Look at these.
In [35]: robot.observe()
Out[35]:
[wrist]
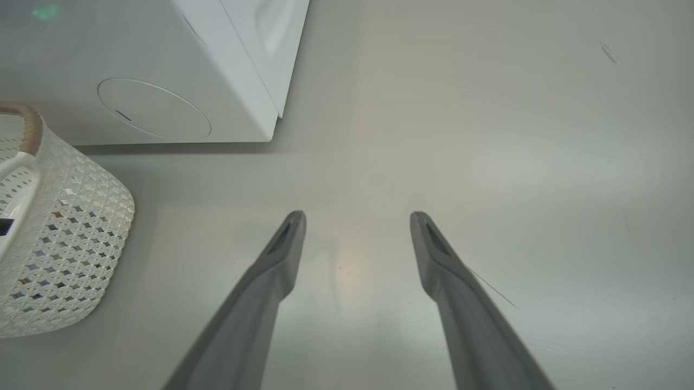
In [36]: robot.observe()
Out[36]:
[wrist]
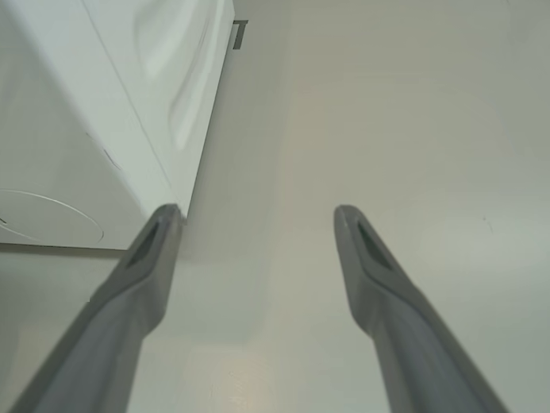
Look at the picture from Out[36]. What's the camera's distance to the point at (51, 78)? 0.21 m from the camera.
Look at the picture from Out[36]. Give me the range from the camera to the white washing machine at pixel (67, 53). 0.22 m or so.
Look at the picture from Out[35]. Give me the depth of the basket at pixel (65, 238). Roughly 0.26 m.
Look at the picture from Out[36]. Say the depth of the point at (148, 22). Estimated at 0.33 m.
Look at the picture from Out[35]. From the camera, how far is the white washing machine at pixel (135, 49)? Close to 0.22 m.
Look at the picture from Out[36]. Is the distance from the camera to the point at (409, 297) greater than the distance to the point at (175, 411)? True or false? False.
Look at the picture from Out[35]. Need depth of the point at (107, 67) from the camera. Close to 0.24 m.
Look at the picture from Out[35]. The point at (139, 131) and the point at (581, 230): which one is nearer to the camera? The point at (581, 230), I think.
